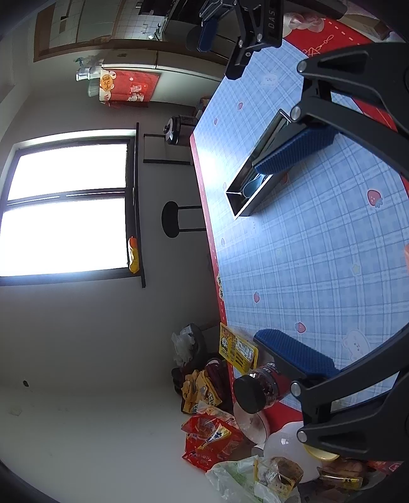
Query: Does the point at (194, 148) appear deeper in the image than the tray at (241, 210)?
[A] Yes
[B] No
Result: A
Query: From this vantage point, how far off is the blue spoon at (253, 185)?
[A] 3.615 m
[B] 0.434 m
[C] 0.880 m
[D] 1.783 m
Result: B
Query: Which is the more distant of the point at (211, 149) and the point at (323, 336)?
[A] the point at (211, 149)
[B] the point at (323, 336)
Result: A
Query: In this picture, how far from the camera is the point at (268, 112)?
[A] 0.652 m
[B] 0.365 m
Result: B
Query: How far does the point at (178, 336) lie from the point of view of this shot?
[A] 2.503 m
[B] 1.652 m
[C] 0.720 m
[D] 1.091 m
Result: D
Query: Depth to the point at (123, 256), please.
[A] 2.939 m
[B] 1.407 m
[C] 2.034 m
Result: B
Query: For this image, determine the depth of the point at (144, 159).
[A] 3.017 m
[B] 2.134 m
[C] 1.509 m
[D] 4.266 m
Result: C
